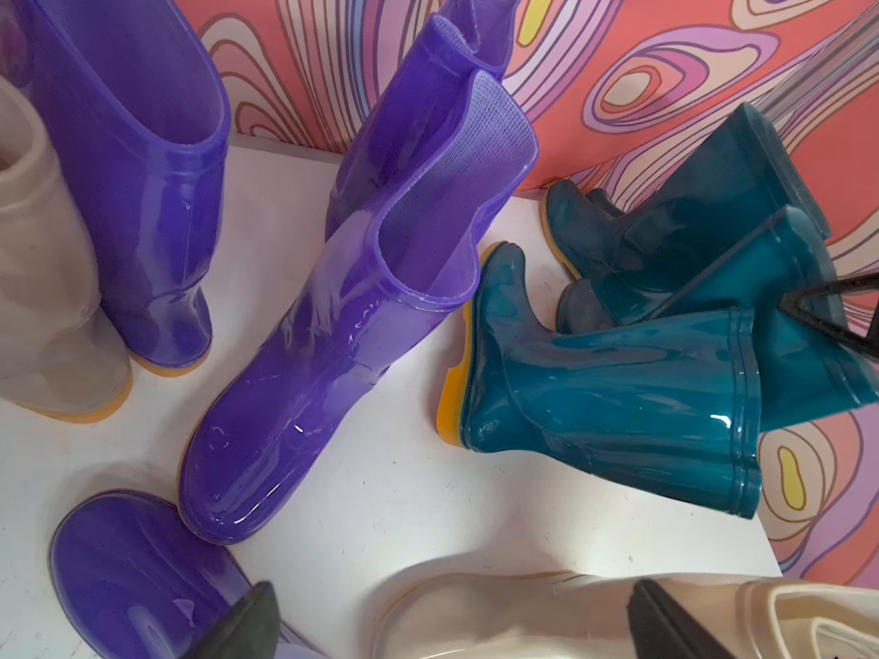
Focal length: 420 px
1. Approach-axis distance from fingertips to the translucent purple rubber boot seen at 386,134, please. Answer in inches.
10.9in
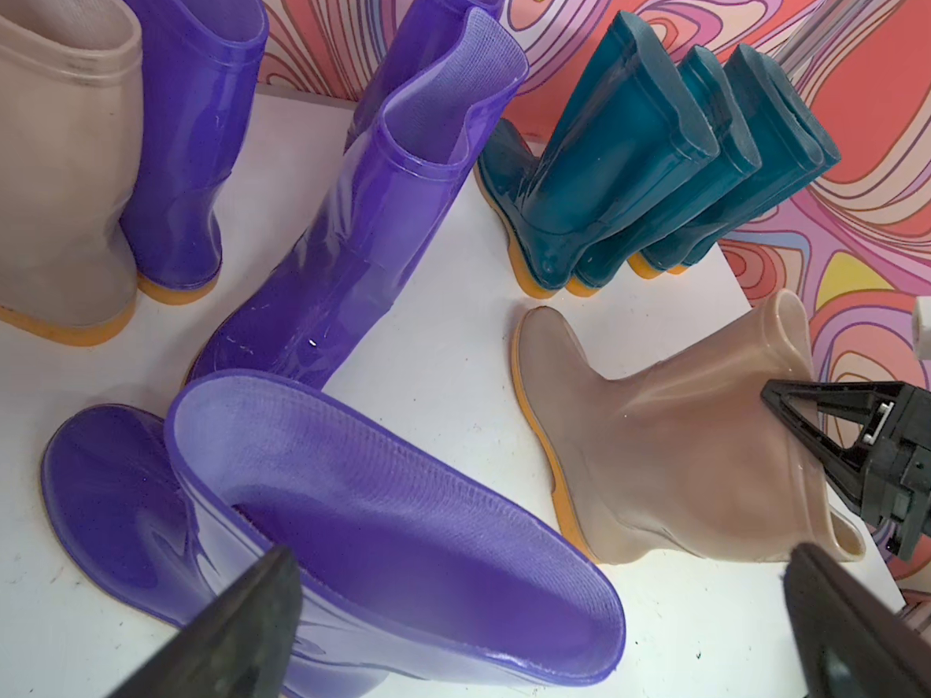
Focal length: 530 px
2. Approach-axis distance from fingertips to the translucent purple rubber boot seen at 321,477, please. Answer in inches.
3.8in
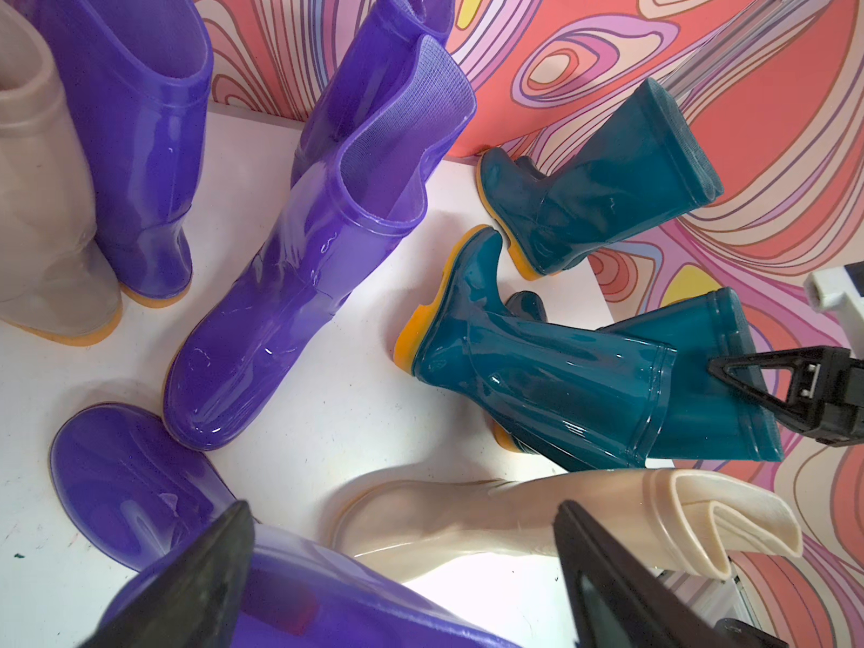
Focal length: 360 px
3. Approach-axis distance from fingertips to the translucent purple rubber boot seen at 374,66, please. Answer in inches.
10.1in
